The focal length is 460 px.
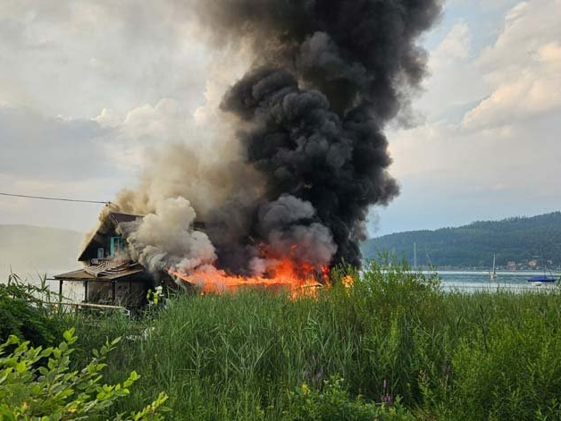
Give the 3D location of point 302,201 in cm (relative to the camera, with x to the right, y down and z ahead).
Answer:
(143, -60, 3152)

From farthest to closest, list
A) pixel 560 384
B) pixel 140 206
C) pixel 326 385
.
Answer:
1. pixel 140 206
2. pixel 326 385
3. pixel 560 384

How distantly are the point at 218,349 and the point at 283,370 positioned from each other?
1.03 m

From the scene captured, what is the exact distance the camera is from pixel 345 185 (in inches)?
1339

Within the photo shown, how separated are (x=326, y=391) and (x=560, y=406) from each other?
6.55 feet

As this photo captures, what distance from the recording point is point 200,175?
123 ft

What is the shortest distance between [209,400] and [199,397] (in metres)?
0.19

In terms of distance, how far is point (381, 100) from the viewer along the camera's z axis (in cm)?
3869

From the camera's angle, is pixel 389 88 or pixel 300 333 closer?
pixel 300 333

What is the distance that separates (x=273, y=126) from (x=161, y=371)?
31083 mm

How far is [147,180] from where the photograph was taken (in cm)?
3678

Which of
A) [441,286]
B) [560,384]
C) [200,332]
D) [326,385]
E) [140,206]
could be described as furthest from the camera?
[140,206]

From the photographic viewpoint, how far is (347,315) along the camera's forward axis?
712 centimetres

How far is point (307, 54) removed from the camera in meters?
37.0

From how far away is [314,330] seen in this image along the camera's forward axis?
6.52 meters

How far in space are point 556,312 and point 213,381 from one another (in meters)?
4.88

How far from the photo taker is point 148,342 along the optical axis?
6.87 m

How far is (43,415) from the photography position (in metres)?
2.52

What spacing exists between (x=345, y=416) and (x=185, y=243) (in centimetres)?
2281

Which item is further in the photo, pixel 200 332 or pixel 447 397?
pixel 200 332

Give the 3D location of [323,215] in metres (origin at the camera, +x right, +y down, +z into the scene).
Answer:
(3.03, 0.38, 33.38)

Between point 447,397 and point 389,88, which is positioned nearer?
point 447,397

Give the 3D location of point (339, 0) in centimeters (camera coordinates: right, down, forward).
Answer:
(480, -1744, 3909)
